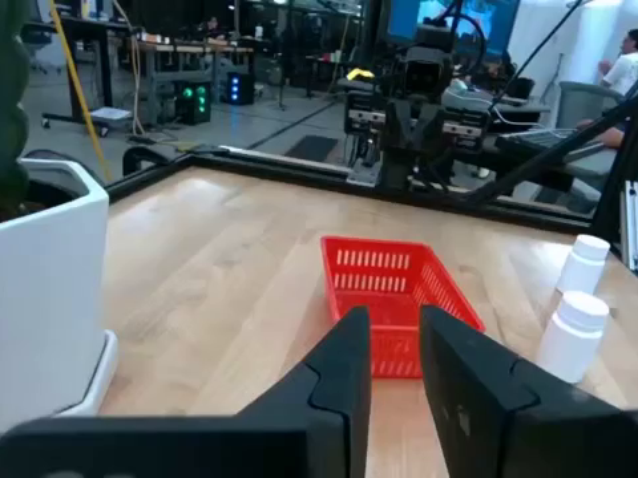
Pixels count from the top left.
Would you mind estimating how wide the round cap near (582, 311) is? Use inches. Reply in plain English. Something like 1.4 inches.
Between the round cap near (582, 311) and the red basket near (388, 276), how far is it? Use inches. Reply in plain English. approx 6.8 inches
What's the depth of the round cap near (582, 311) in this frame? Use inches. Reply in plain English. That's 13.4 inches.
